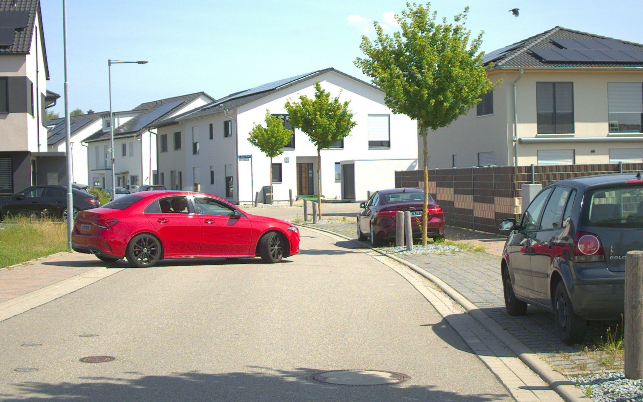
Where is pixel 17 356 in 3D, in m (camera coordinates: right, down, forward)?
(-2.58, 1.36, 9.83)

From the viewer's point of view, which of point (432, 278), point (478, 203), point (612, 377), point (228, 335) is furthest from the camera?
point (478, 203)

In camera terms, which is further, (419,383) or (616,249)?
(616,249)

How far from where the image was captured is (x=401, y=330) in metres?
11.8

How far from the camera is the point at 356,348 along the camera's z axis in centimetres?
1055

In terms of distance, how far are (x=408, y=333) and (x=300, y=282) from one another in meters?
6.45

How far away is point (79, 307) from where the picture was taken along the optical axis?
549 inches

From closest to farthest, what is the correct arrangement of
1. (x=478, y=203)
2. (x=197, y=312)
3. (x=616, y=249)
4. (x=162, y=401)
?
(x=162, y=401) < (x=616, y=249) < (x=197, y=312) < (x=478, y=203)

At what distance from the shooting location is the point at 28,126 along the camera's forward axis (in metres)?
43.2

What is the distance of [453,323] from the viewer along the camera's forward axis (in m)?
12.5

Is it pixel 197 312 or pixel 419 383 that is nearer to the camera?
pixel 419 383

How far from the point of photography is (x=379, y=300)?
15.0 metres

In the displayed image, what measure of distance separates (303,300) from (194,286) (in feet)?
8.64

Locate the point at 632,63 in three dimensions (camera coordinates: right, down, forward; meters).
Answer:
(12.72, -5.39, 46.70)

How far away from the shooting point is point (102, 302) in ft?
47.4

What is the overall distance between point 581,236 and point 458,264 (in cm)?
1154

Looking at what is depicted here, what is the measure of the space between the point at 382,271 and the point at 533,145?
26.9m

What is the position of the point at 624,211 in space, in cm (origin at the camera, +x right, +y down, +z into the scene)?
(263, 13, 989)

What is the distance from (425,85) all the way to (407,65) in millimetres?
1028

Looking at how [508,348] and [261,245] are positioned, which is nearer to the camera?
[508,348]

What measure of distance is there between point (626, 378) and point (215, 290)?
28.4 ft

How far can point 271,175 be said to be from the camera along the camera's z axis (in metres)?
72.1

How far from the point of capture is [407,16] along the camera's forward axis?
25.9 m
